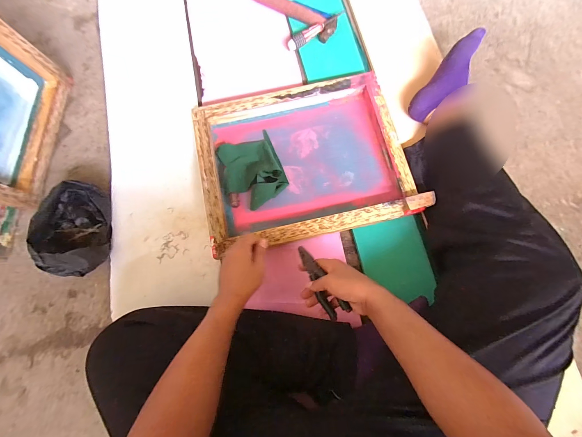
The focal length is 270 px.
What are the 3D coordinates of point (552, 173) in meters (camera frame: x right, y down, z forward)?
(0.637, -0.109, 0.665)

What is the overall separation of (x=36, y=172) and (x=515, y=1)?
1.344 meters

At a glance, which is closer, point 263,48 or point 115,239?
point 115,239

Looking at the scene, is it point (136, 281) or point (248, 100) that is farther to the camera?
point (248, 100)

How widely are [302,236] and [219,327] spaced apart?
25.8 cm

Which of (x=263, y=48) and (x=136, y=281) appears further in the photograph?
(x=263, y=48)

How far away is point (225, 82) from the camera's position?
0.718m

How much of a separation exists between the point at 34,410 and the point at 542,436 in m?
0.836

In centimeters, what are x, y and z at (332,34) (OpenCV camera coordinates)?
(11.1, -49.0, 72.8)

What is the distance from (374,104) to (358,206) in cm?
25.2

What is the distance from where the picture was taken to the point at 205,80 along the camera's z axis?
711 millimetres

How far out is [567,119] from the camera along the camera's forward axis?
2.270ft

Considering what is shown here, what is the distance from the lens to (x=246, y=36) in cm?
74.5

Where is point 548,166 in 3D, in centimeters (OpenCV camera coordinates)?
(64.4, -13.1, 68.3)

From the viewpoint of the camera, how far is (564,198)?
63.7cm

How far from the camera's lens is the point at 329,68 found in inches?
28.65

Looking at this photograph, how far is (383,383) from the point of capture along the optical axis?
0.458 m

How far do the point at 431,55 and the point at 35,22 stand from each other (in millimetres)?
1087

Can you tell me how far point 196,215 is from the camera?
639mm

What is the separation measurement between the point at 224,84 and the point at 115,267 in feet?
1.701

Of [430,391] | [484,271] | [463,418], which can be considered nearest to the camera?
[463,418]

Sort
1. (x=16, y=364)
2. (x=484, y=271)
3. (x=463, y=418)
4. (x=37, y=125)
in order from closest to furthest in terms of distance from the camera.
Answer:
(x=463, y=418)
(x=484, y=271)
(x=16, y=364)
(x=37, y=125)

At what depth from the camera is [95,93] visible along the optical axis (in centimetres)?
70.1
